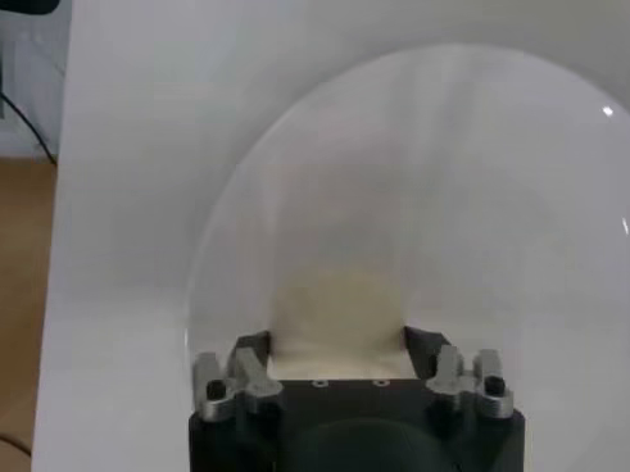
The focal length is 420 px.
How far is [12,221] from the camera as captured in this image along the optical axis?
94.7 cm

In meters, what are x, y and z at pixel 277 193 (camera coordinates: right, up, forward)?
(-0.020, 0.023, 0.230)

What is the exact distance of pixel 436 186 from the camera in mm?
247

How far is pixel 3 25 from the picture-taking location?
0.687m

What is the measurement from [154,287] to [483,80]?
0.707 ft

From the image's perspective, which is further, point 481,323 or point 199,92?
point 481,323

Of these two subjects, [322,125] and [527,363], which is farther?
[527,363]

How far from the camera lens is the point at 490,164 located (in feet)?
0.818

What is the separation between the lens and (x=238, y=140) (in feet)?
0.775

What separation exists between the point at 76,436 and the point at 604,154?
345 millimetres

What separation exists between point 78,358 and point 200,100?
15.5 centimetres

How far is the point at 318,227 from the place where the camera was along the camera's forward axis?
0.782 feet

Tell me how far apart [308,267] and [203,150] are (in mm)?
87

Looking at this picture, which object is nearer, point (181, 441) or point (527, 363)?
point (181, 441)

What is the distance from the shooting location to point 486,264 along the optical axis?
255 millimetres

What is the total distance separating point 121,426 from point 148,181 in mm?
136

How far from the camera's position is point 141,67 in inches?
8.97

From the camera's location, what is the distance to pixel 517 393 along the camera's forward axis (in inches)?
10.31

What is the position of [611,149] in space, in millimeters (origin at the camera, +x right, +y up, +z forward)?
(178, 52, 250)

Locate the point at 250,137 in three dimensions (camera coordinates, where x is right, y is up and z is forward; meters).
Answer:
(-0.036, 0.055, 0.237)

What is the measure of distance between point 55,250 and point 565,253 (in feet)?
0.973
